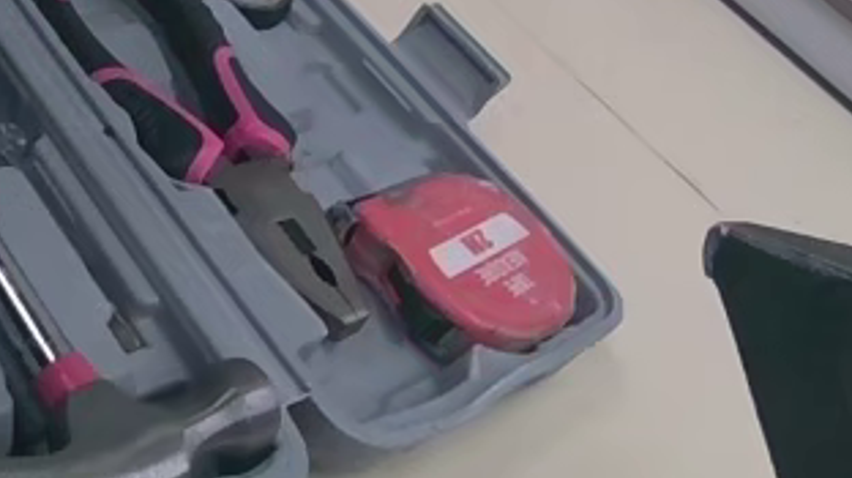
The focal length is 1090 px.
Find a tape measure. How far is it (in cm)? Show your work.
Pixel: (451, 249)
Edge pixels: (399, 187), (534, 348)
Size in pixels = sqrt((534 - 399)^2 + (348 - 187)^2) = 210 px
True size: about 5.6 cm
Depth = focal length * true size / size in pixels = 1090 * 5.6 / 210 = 29.1 cm
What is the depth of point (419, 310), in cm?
28.1
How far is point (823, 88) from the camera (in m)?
0.57
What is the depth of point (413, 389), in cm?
27.0
